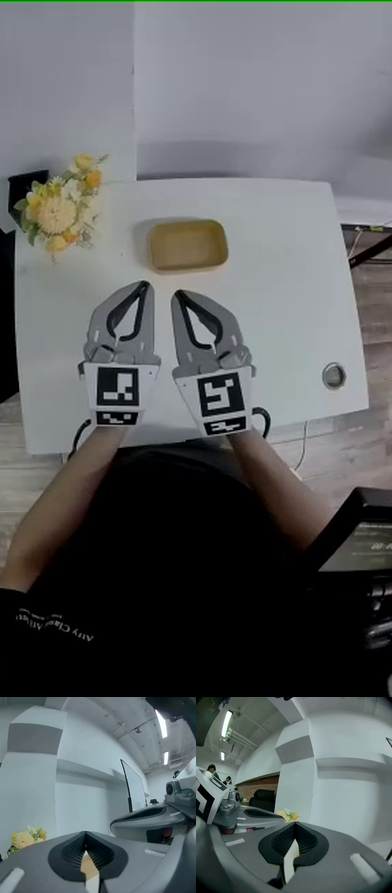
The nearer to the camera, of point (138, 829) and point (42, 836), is point (138, 829).
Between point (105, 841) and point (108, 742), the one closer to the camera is point (105, 841).
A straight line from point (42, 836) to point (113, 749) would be 1.676 m long.
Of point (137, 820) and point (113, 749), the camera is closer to point (137, 820).
